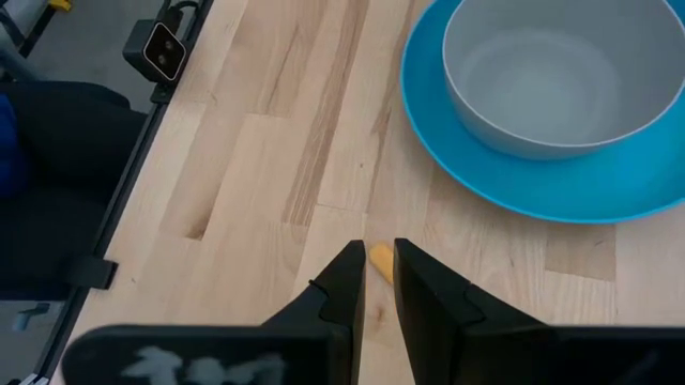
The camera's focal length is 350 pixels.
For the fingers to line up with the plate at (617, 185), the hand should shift 19.3 centimetres to the right.
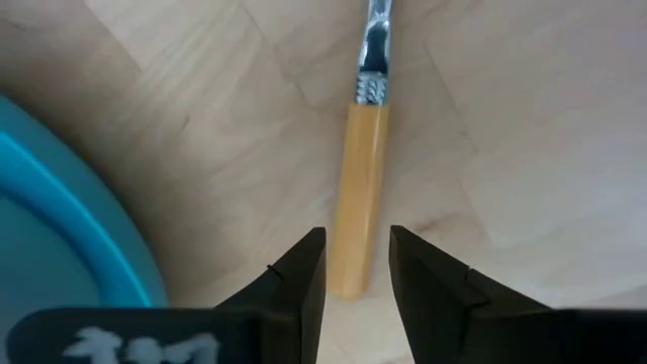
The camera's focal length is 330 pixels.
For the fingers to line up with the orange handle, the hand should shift 0.3 centimetres to the right.
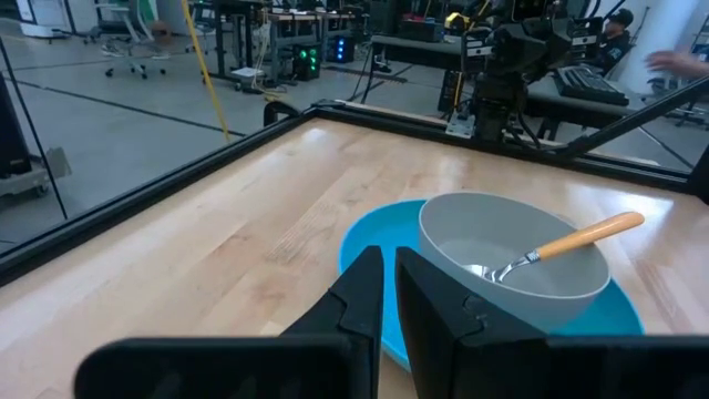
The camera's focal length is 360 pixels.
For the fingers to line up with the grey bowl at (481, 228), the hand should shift 11.9 centimetres to the right.
